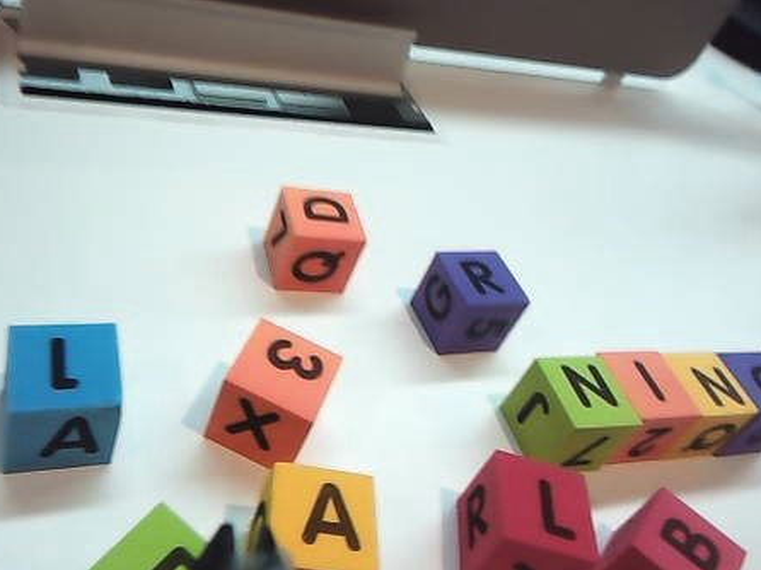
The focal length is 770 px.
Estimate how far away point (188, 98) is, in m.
0.663
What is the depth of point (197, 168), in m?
0.594
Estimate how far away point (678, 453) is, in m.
0.507
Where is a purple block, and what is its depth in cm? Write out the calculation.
Location: (468, 302)
Opposite edges: (411, 304), (527, 299)
Apparent span = √((527 − 411)² + (304 − 299)²) = 116 px
Actual span ≈ 7.9 cm
Distance from the camera = focal length × actual span / apparent span = 770 × 7.9 / 116 = 52.4 cm
